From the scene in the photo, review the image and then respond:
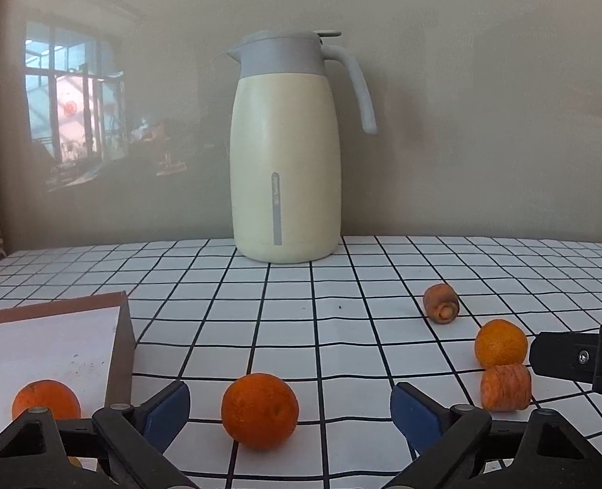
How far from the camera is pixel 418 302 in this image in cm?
33.4

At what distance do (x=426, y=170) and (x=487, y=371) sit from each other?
1.276 feet

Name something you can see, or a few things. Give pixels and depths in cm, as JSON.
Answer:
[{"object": "shallow box", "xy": [41, 342], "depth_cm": 23.1}, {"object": "orange", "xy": [260, 417], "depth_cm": 16.1}, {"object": "cream jug", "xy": [286, 152], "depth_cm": 39.3}]

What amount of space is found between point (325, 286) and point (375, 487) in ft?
0.771

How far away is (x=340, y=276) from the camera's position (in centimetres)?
39.6

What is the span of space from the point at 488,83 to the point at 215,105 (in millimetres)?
412

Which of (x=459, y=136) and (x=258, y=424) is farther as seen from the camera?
(x=459, y=136)

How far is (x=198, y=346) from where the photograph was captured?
0.269 metres

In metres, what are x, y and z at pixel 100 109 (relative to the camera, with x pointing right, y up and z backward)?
(-0.311, 0.225, -0.507)

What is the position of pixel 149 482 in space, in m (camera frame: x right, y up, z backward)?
(-0.029, -0.045, -0.057)

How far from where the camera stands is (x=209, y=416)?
197 millimetres

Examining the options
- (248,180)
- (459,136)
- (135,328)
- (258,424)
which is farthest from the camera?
(459,136)

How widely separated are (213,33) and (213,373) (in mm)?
474

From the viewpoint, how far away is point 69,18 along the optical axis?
457 mm

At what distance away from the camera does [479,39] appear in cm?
47.3

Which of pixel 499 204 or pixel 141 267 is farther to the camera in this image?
pixel 499 204

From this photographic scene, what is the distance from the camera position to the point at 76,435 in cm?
7.6

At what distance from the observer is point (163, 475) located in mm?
60
